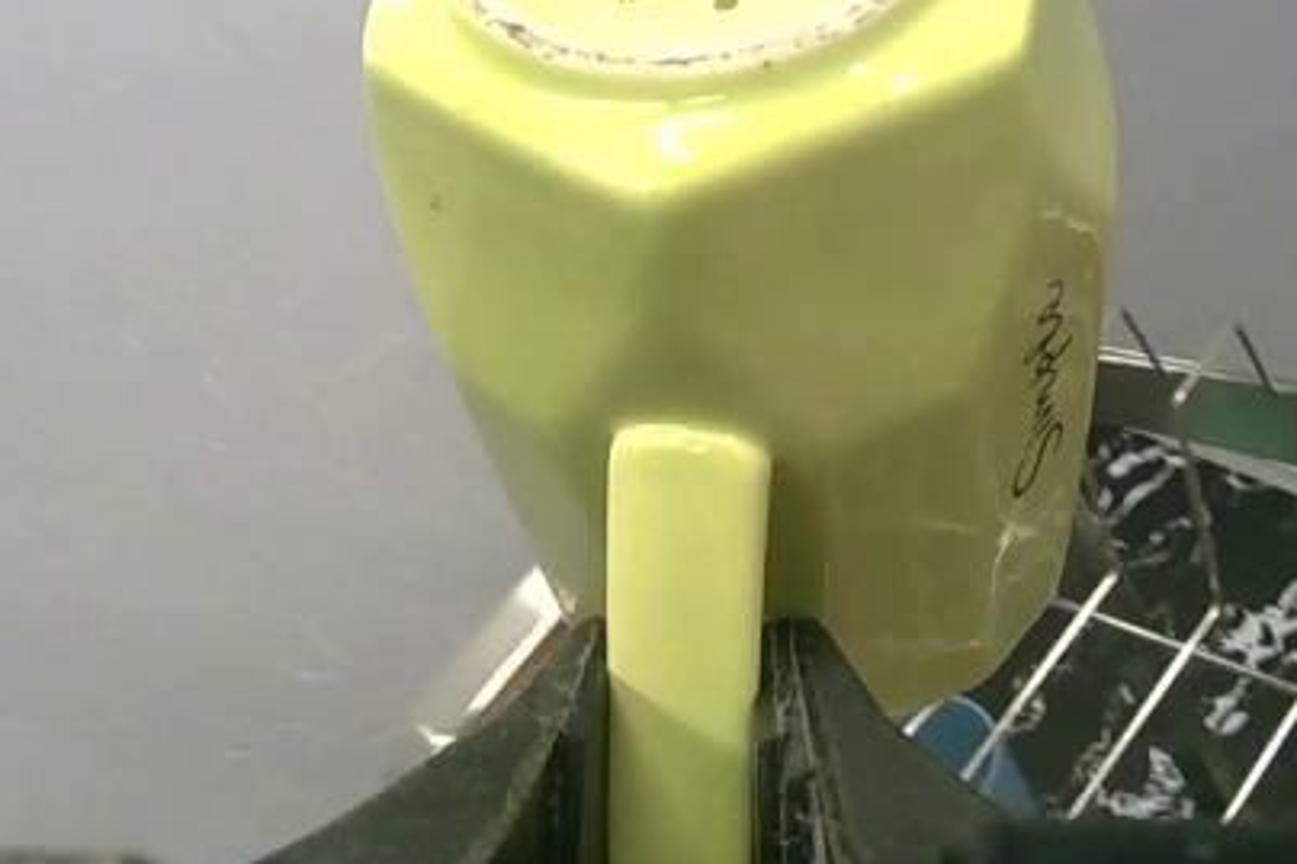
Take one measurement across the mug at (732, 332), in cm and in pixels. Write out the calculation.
Physical span ~ 6.7 cm
Edge pixels: (470, 417), (1112, 211)
Span in pixels = sqrt((1112 - 470)**2 + (417 - 211)**2) = 674 px
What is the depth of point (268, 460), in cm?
64.9
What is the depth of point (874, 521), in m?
0.130
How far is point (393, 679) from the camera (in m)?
0.729
